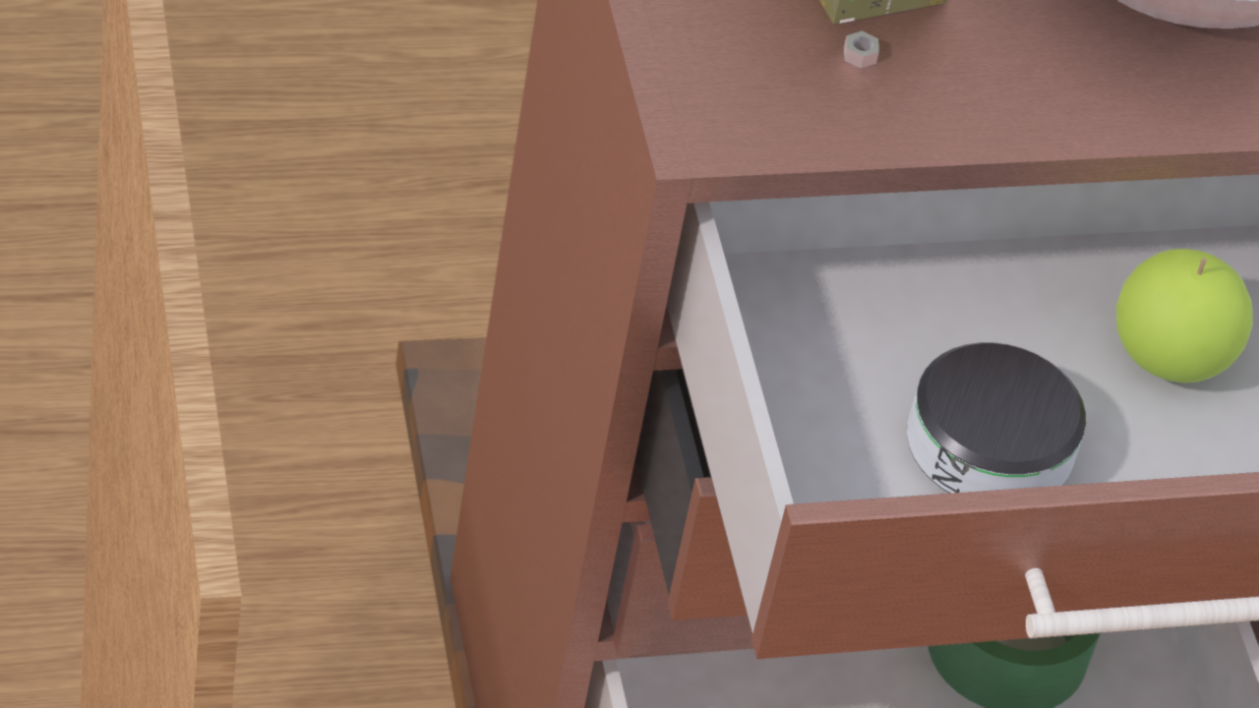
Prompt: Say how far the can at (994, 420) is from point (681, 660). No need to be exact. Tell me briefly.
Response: Estimated: 0.4 meters.

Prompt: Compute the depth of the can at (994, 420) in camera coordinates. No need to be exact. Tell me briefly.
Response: Its depth is about 1.8 meters.

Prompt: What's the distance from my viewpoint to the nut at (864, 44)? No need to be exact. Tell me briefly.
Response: The camera is 1.9 meters from the nut at (864, 44).

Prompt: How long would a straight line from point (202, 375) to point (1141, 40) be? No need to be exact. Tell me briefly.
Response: Around 0.5 meters.

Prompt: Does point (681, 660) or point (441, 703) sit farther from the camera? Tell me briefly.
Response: My answer is point (441, 703).

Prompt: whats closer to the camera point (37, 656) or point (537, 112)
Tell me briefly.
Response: Point (537, 112) is nearer the lens.

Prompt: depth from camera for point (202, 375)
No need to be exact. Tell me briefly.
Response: Its depth is about 1.9 meters.

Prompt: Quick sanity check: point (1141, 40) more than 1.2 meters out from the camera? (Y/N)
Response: Y

